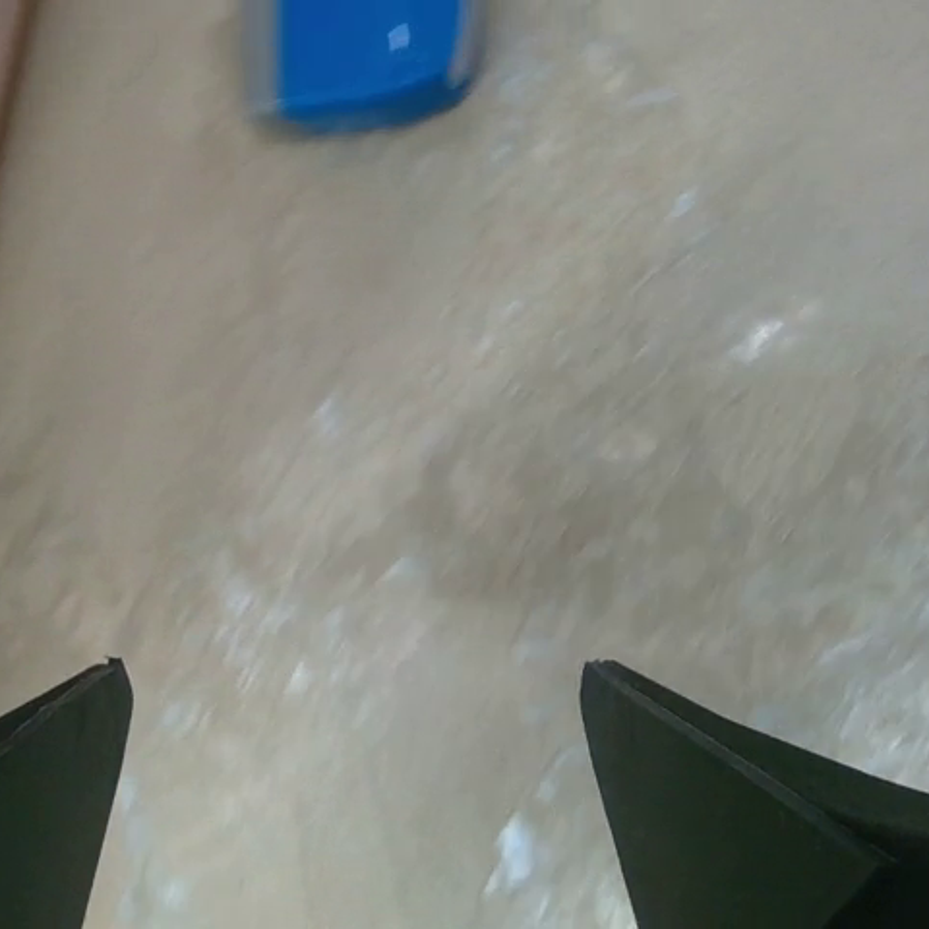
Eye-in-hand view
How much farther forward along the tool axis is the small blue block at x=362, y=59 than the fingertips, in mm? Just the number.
119
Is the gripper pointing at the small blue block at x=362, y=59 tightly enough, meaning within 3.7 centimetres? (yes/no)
no
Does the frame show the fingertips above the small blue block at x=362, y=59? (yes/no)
no
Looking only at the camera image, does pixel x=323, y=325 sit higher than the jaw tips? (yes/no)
yes
